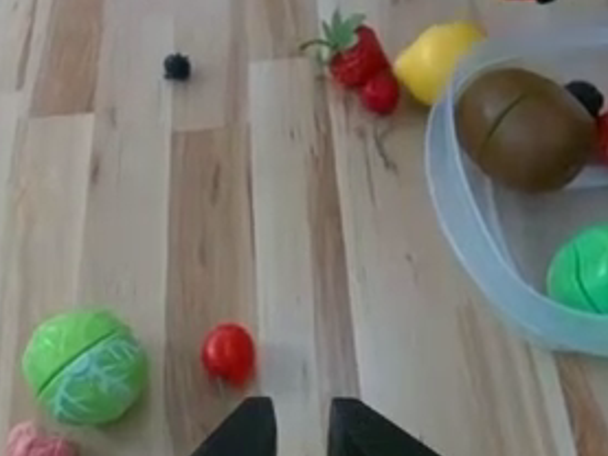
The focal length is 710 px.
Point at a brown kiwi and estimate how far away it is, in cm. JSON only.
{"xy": [523, 126], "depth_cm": 33.2}
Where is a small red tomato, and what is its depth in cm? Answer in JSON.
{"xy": [227, 351], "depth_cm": 31.2}
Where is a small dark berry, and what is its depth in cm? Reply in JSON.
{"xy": [178, 66], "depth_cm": 39.7}
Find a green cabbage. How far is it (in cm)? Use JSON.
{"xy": [82, 367], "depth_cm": 29.1}
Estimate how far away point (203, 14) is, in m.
0.423
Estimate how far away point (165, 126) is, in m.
0.387
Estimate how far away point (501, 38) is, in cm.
38.6
